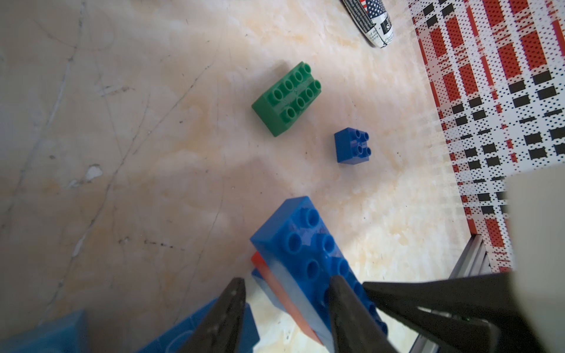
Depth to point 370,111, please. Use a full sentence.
Seen from the camera, point 370,111 lies at a depth of 280 mm.

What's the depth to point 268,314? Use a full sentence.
The distance between the camera and point 268,314 comes out to 140 mm.

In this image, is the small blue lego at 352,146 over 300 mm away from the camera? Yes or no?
no

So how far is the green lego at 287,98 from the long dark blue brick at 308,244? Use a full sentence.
Measured point to point, the green lego at 287,98 and the long dark blue brick at 308,244 are 111 mm apart.

